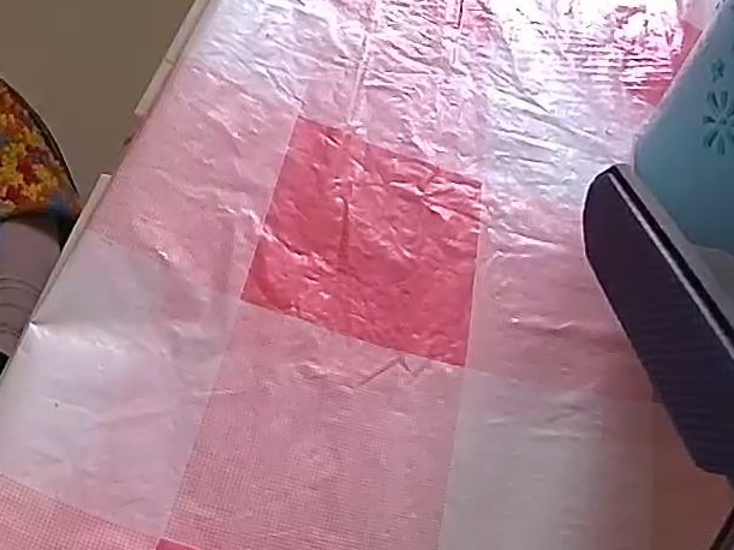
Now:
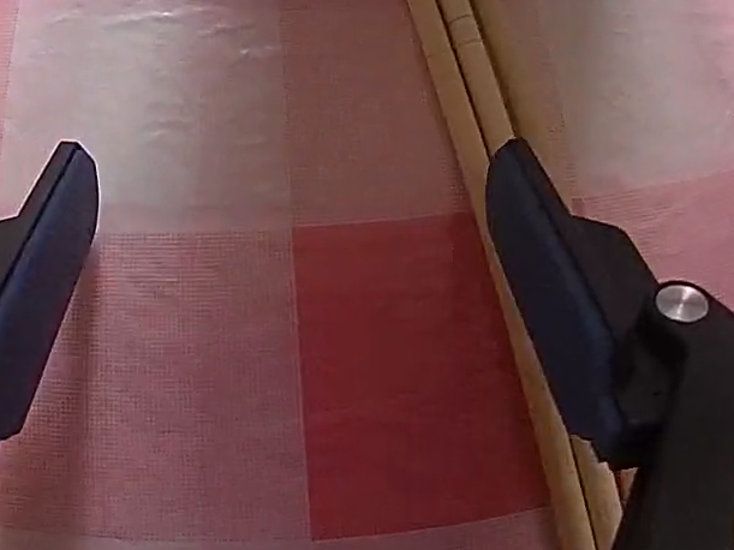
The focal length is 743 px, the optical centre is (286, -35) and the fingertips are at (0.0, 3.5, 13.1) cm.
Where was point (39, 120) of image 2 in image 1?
[474, 511]
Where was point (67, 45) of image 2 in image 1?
[500, 447]
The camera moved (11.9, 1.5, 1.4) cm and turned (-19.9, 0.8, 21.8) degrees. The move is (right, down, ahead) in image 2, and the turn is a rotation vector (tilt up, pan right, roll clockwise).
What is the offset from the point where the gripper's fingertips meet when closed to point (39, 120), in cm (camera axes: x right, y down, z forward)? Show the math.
Same point in image 1: (474, 511)
Lens distortion: too large to triangulate
Depth by eye ≈ 13.8 cm
Right of the camera ≈ -4.9 cm
Down from the camera ≈ 3.1 cm
From the fingertips = (right, down, depth) − fingertips = (-4.9, 3.1, 13.8) − (0.0, 3.5, 13.1) = (-4.9, -0.4, 0.7) cm
Between the fingers? maybe
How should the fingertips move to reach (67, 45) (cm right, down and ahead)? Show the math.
Same point in image 1: (500, 447)
Lens distortion: too large to triangulate
Depth by eye ≈ 14.7 cm
Right of the camera ≈ -4.5 cm
Down from the camera ≈ 1.6 cm
From the fingertips = (right, down, depth) − fingertips = (-4.5, 1.6, 14.7) − (0.0, 3.5, 13.1) = (-4.5, -1.9, 1.6) cm
Between the fingers? no
